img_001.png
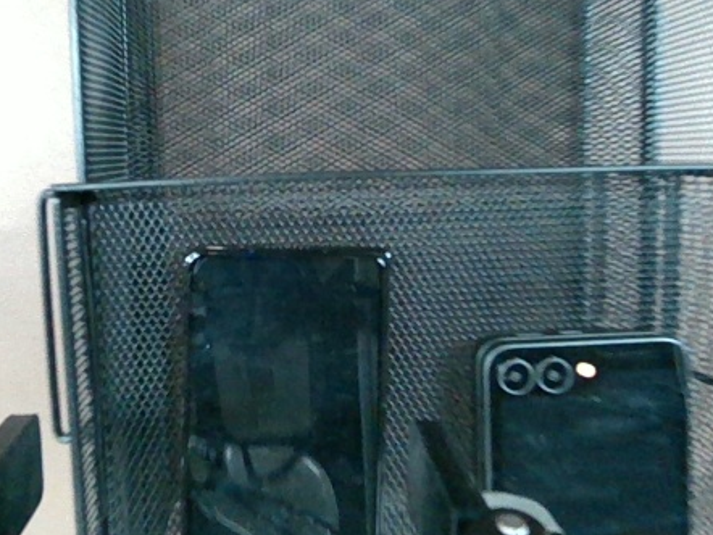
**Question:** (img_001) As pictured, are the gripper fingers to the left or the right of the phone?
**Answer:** left

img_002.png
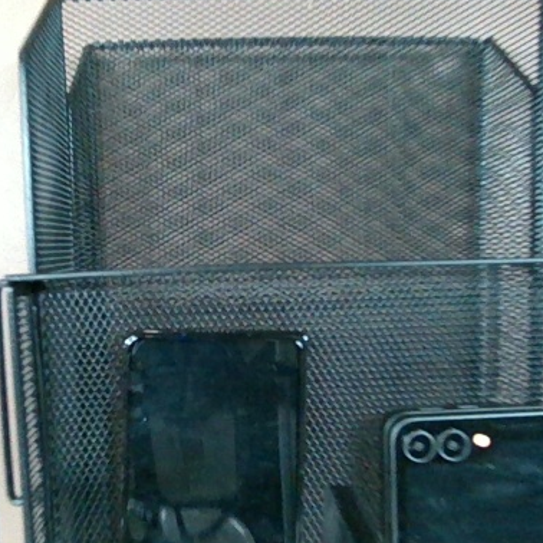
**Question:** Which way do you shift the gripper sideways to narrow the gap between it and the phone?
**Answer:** right

